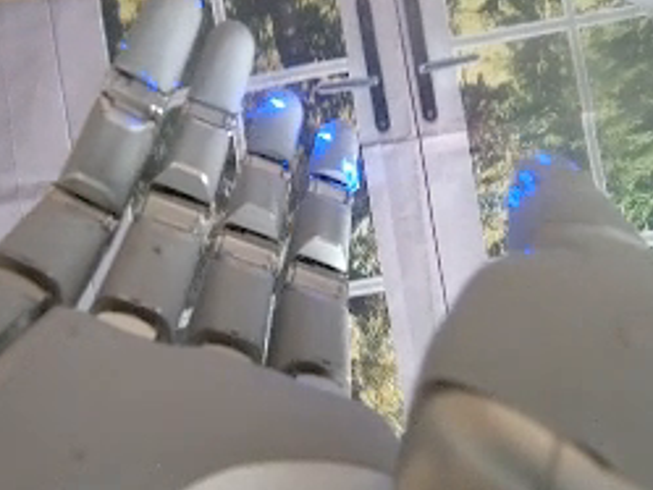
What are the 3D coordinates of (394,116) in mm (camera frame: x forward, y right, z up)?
(553, 63, 113)

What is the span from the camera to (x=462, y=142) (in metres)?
0.554

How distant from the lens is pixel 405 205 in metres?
0.555

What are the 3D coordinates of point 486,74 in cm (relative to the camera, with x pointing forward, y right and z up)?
(55.3, 14.9, 14.9)

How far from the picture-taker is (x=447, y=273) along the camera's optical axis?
1.824ft

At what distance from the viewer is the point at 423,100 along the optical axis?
55.2 centimetres

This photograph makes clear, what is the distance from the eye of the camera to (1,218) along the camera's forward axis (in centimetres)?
55.8

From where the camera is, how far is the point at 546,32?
1.812 feet

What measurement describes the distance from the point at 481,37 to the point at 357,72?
0.391 ft

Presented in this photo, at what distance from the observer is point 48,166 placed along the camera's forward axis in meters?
0.555

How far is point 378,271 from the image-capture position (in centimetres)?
55.7

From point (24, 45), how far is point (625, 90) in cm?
57.4

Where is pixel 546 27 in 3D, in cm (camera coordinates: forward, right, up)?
(55.2, 20.5, 19.0)

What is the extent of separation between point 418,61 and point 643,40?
20.9cm

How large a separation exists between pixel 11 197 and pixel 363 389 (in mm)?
379

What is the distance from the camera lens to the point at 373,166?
55.4cm
